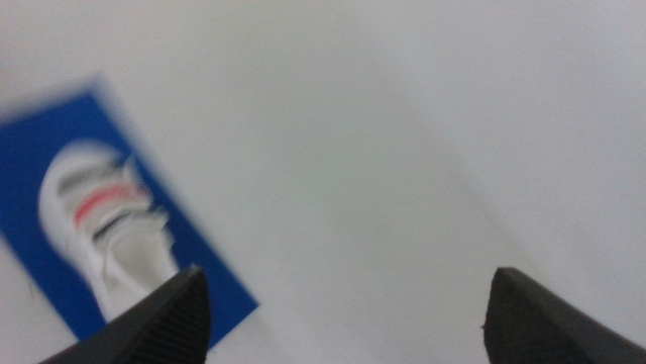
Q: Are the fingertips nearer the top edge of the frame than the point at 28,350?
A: yes
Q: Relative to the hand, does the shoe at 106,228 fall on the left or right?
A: left
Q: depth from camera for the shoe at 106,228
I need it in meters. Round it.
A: approx. 0.30 m
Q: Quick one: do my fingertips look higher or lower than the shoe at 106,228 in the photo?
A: lower
